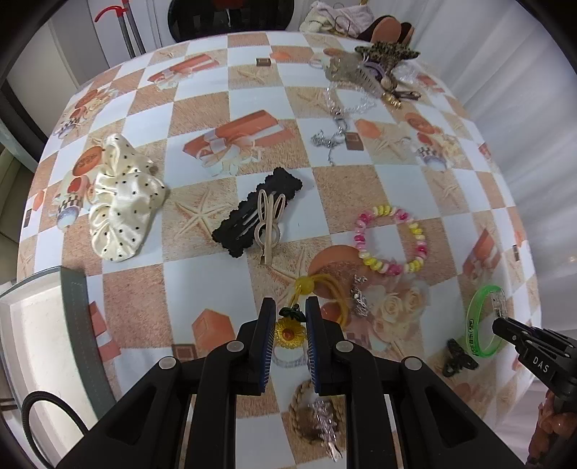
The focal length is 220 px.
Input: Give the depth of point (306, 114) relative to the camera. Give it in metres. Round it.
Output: Approximately 0.21 metres.
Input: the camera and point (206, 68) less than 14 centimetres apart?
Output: No.
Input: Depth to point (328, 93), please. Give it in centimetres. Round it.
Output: Approximately 22 centimetres.
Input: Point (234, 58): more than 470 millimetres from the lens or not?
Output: No.
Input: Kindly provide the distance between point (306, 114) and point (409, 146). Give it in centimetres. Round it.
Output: Approximately 13 centimetres.
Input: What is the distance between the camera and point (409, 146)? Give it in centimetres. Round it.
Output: Approximately 22 centimetres.
